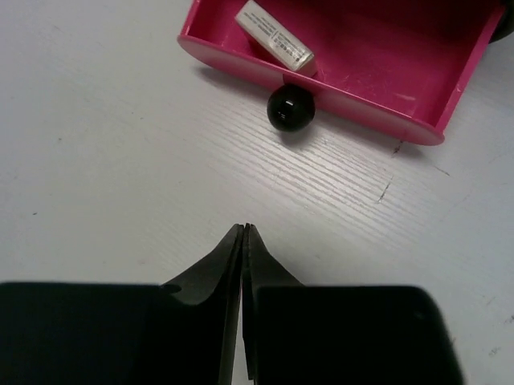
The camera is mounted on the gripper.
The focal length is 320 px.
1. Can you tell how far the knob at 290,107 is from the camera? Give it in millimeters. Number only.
183
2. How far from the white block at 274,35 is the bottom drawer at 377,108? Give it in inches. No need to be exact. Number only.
3
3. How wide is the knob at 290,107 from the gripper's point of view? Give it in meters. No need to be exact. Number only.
0.03
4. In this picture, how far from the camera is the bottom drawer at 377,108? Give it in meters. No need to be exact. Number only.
0.16
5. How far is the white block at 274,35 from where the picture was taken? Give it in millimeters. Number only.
189
